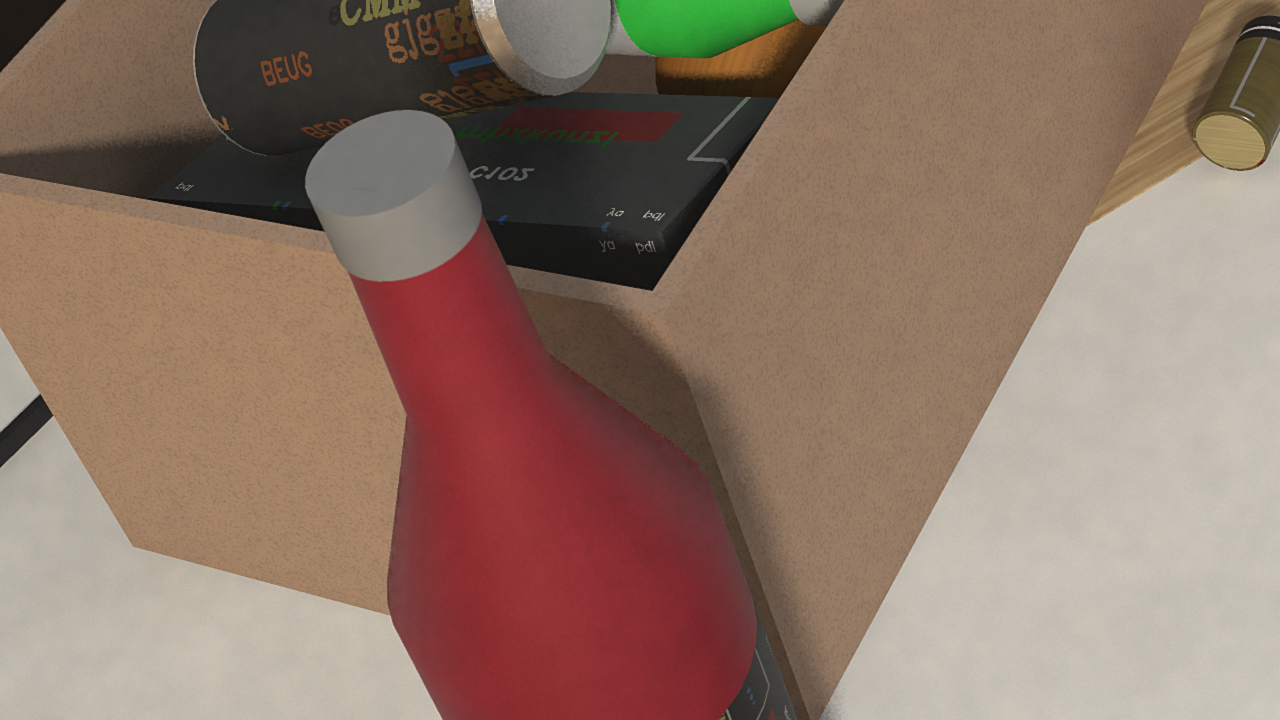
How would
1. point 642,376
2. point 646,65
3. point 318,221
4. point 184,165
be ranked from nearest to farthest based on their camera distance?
point 642,376, point 318,221, point 184,165, point 646,65

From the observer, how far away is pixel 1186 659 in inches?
29.34

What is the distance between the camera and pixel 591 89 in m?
0.997

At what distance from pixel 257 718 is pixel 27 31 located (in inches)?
77.68

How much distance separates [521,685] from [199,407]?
0.271 meters

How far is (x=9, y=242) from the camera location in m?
0.777

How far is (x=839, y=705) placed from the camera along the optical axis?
76.6 centimetres

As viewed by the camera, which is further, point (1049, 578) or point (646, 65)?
point (646, 65)

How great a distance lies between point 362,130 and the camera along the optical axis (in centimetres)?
51.1

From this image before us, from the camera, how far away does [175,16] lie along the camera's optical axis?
85.5cm

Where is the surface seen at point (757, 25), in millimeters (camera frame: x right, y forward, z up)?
(35, 776, 98)

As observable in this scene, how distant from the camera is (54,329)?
804 millimetres

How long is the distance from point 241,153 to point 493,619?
32.4 centimetres

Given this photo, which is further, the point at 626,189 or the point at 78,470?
the point at 78,470

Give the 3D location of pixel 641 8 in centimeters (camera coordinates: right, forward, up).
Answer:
(0.0, 78.0, 10.4)

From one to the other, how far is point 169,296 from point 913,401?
8.63 inches

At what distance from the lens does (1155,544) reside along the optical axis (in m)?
0.777

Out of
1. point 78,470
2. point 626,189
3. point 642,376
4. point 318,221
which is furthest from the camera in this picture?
point 78,470

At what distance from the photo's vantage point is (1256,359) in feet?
2.682

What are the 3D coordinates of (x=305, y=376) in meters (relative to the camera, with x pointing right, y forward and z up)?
(-0.095, 0.752, -0.005)

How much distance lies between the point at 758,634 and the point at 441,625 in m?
0.079

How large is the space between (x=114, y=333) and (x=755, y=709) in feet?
0.918

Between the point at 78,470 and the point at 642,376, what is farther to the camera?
the point at 78,470
